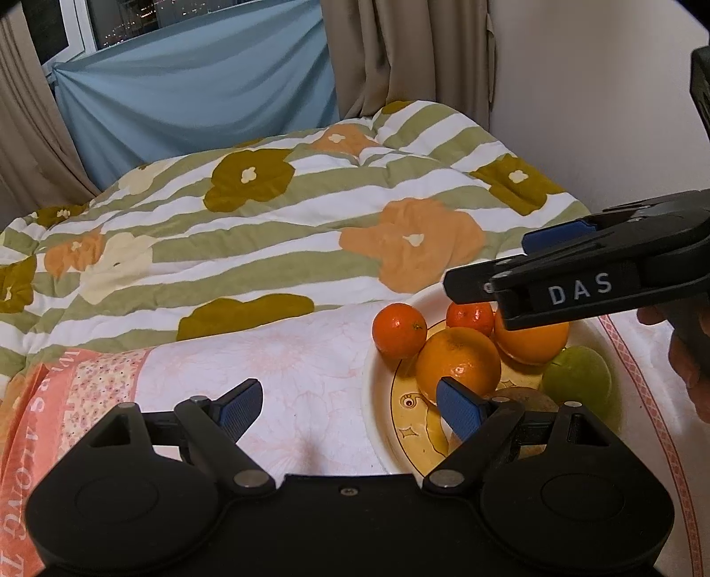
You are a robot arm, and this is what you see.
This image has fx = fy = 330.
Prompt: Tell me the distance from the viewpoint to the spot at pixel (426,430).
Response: Its depth is about 215mm.

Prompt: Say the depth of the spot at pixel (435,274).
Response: 571mm, roughly.

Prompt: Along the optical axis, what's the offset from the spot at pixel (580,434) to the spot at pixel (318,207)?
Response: Around 619mm deeper.

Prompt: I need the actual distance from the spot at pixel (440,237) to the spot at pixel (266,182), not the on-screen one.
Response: Just about 438mm.

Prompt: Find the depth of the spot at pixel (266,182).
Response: Somewhere near 752mm.

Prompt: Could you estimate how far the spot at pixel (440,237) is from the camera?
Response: The spot at pixel (440,237) sits about 610mm away.

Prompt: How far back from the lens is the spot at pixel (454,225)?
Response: About 620mm from the camera.

